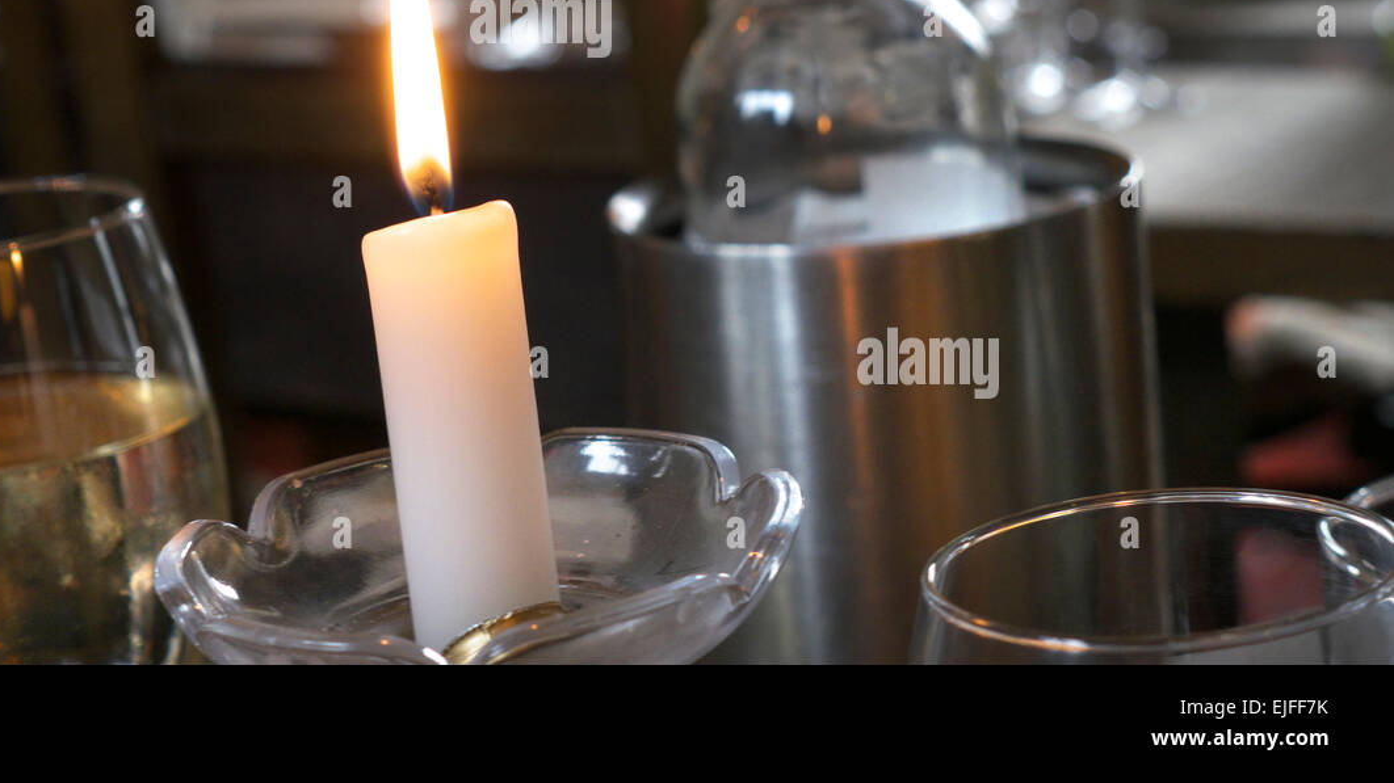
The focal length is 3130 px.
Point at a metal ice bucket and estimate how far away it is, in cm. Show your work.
Pixel: (899, 437)
Endpoints: (638, 421), (1150, 319)
Size in the image = sqrt((1150 - 638)^2 + (421 - 319)^2) = 522 px
Actual size: about 10.0 cm
Depth = focal length * actual size / size in the image = 3130 * 10.0 / 522 = 60.0 cm
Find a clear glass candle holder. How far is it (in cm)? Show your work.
Pixel: (607, 537)
Endpoints: (155, 588), (790, 537)
Size in the image = sqrt((790 - 155)^2 + (588 - 537)^2) = 637 px
Actual size: about 10.5 cm
Depth = focal length * actual size / size in the image = 3130 * 10.5 / 637 = 51.6 cm
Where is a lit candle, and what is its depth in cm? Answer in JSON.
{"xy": [456, 361], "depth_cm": 48.7}
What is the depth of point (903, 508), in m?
0.60
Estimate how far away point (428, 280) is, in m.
0.48
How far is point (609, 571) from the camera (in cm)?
52.6
